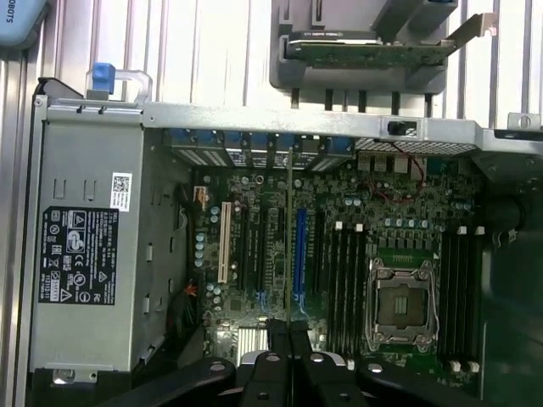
Operator: Find the distance between point x=320, y=132 and the camera. Tell me briefly.
Robot: The camera is 8.7 inches from point x=320, y=132.
Operator: Point x=213, y=234 and point x=58, y=188: which one is nearer to the camera? Tell me briefly.
Robot: Going with point x=58, y=188.
Operator: What's the depth to point x=110, y=40? Tell me briefly.
Robot: It's 15.2 inches away.
Operator: In this image, which is closer: point x=258, y=272 or point x=114, y=309? Tell me briefly.
Robot: Point x=114, y=309.
Operator: does the camera sit more than 26 inches from point x=505, y=228
Yes or no?
Robot: no
